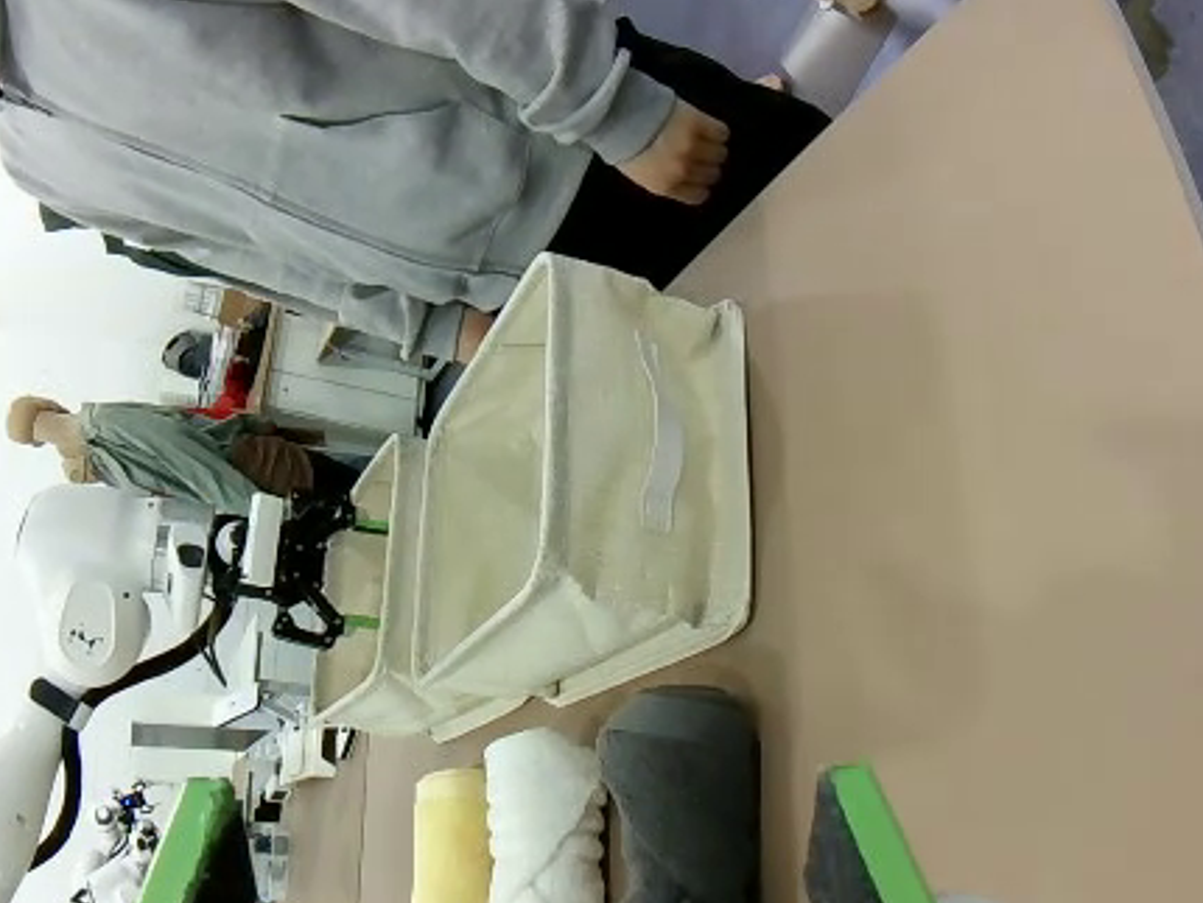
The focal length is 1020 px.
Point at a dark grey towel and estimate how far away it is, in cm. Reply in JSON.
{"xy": [678, 750], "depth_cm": 50.8}
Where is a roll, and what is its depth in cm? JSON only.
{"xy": [549, 893], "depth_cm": 61.7}
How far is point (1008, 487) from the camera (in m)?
0.402
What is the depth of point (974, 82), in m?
0.449
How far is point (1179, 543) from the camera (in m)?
0.316
